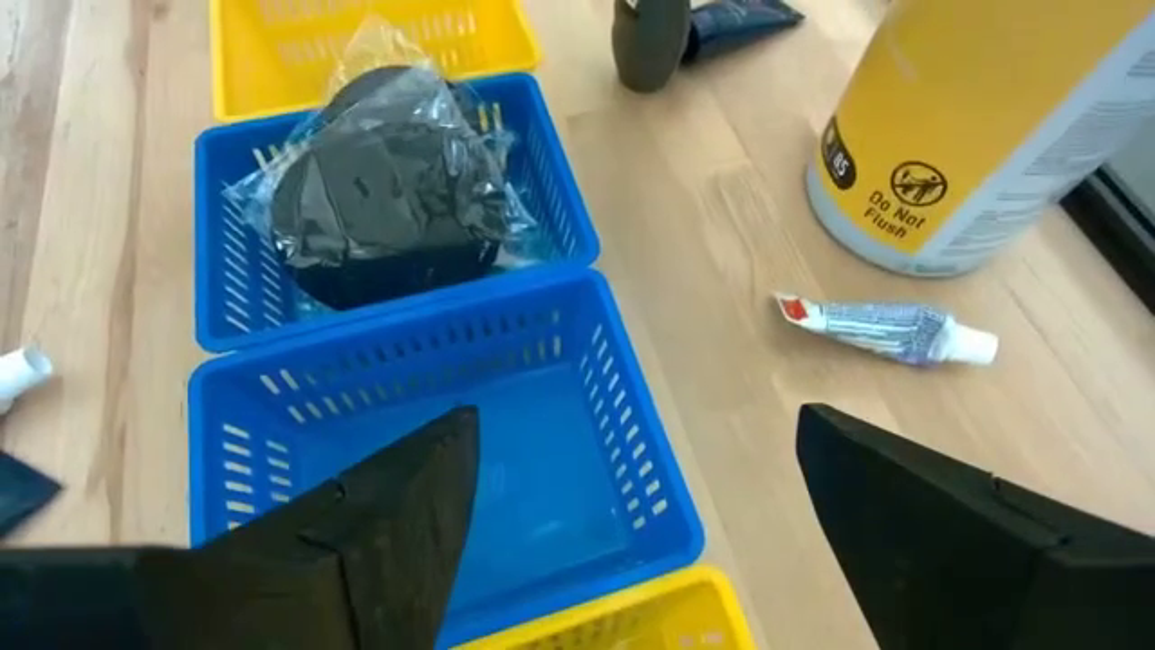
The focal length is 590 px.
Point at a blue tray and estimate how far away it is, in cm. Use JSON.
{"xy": [587, 524], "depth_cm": 23.6}
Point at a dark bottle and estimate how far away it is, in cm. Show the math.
Pixel: (639, 38)
Endpoints: (612, 46), (684, 46)
Size in pixels = 684 − 612 = 72 px
Real size ≈ 4.1 cm
Depth = focal length × real size / size in pixels = 590 × 4.1 / 72 = 33.6 cm
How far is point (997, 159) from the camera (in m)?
0.227
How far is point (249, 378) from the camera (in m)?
0.211
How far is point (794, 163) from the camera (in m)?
0.335
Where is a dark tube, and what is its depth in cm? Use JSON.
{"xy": [715, 37], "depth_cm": 35.7}
